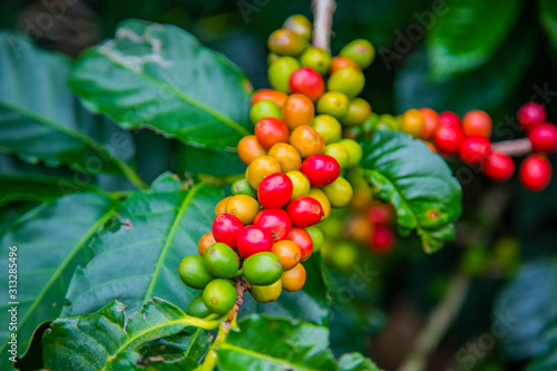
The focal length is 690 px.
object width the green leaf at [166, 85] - 1.9in
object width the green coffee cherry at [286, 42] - 0.5in
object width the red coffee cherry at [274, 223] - 0.5in
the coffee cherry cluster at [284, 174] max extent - 4.7in
